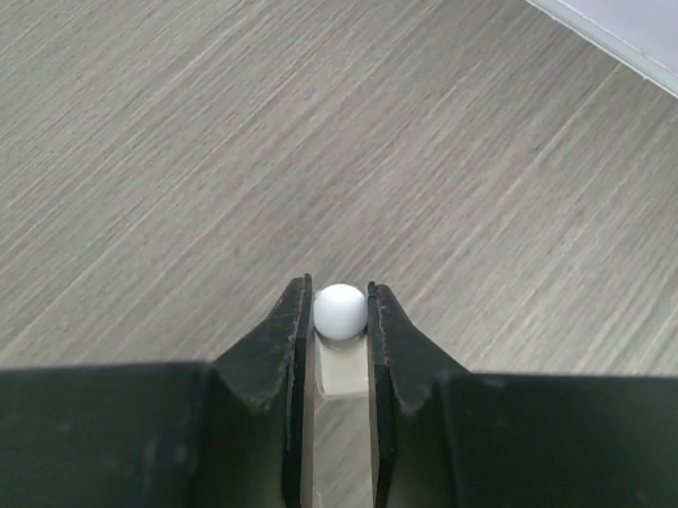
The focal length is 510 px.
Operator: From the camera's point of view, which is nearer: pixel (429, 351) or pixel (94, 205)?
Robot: pixel (429, 351)
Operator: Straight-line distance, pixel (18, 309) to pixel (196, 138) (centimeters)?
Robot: 11.8cm
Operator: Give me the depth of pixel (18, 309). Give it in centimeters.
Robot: 24.6cm
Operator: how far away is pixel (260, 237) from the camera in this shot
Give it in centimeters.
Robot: 24.6cm
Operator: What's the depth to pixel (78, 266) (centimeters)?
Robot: 24.9cm
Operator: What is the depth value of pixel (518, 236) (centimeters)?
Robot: 23.5cm
